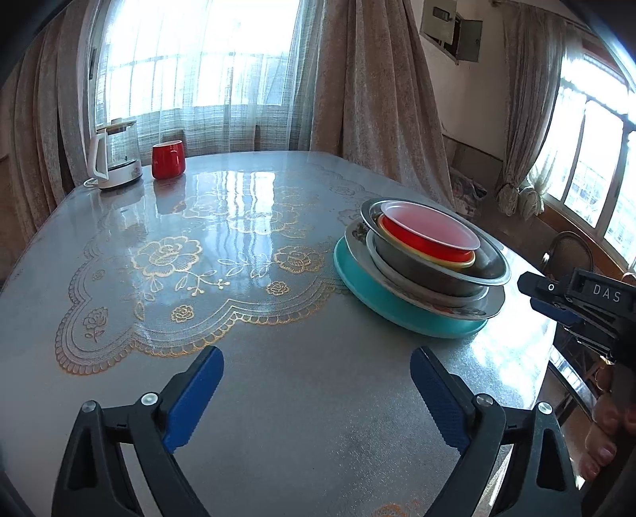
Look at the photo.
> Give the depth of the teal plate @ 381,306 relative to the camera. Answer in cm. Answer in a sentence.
It's 21.8 cm away.
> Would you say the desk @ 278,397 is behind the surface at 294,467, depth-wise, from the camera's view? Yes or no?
yes
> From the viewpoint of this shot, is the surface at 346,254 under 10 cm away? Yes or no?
no
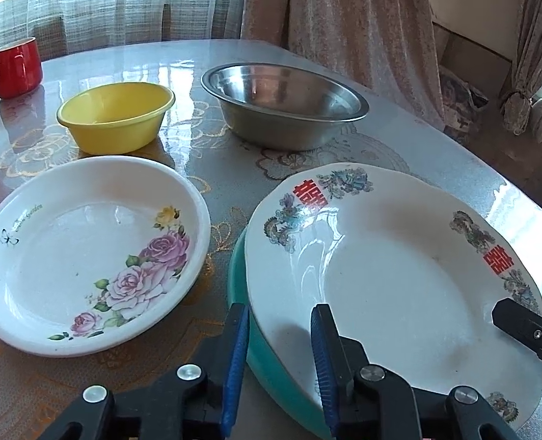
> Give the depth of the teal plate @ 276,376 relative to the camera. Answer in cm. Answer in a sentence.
It's 11.4 cm away.
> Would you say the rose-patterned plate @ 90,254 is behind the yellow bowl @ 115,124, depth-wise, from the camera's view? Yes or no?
no
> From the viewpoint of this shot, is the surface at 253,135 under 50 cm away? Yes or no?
yes
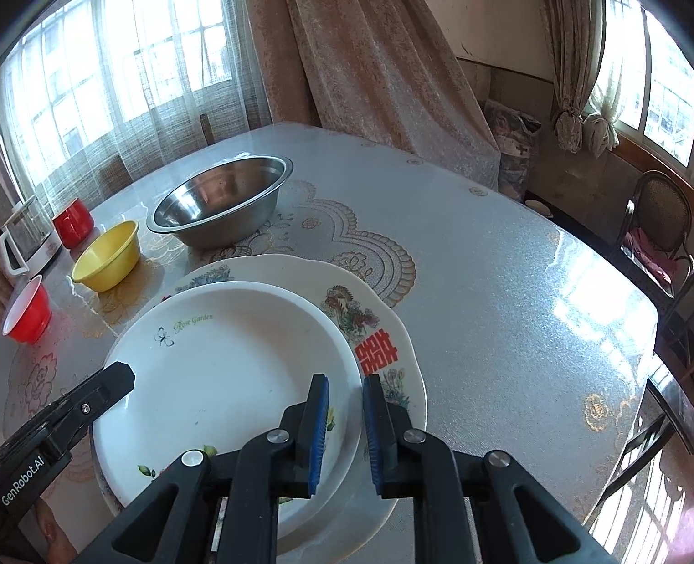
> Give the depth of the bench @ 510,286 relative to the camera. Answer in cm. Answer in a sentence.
It's 21.2 cm away.
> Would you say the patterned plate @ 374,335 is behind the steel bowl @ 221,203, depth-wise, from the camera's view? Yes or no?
no
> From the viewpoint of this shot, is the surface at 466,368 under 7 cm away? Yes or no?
no
